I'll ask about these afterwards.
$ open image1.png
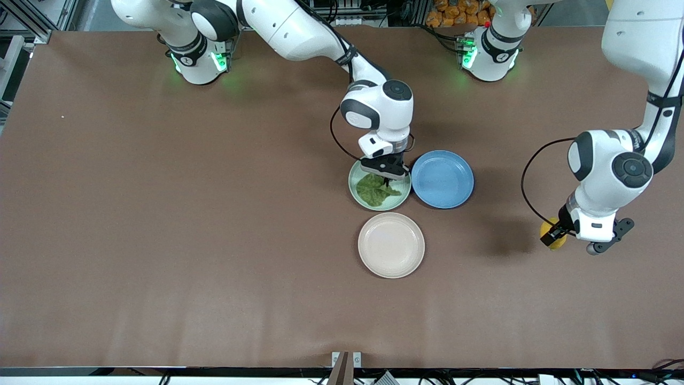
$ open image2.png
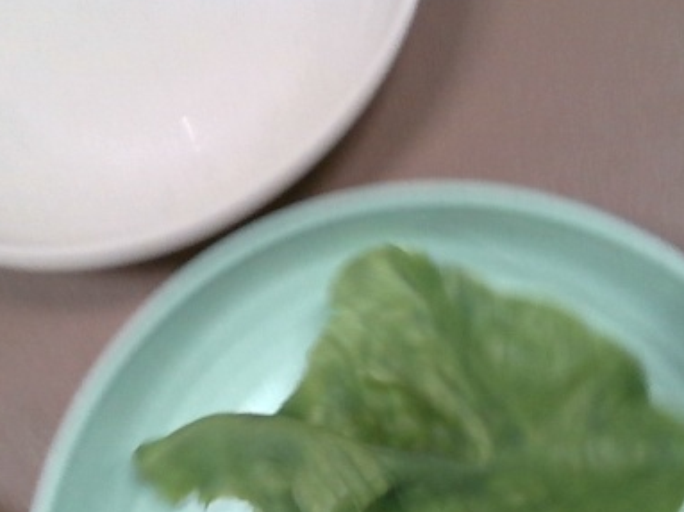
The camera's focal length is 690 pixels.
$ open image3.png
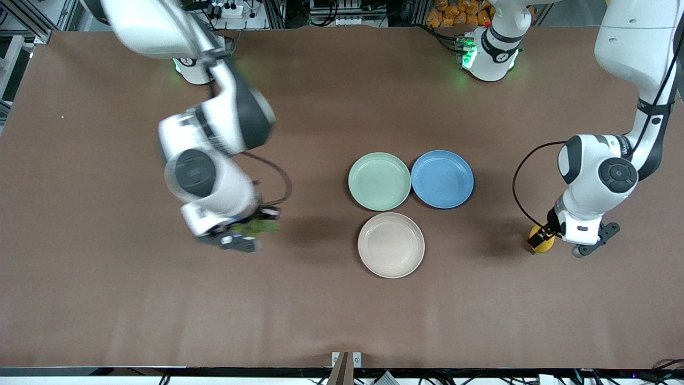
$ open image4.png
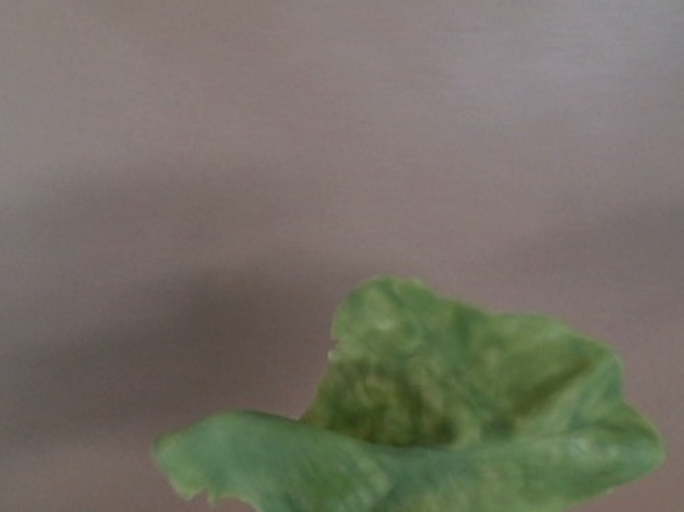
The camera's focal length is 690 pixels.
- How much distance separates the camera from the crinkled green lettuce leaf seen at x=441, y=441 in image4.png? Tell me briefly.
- 16.4 centimetres or so.
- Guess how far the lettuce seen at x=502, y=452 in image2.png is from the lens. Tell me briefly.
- Around 16.0 centimetres.
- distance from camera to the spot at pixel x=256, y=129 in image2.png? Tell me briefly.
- Somewhere near 19.6 centimetres.
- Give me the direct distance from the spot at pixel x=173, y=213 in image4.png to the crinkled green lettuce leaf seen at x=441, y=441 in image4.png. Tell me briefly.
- ~26.0 centimetres
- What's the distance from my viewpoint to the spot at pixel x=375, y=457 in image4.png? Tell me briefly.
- Around 15.8 centimetres.
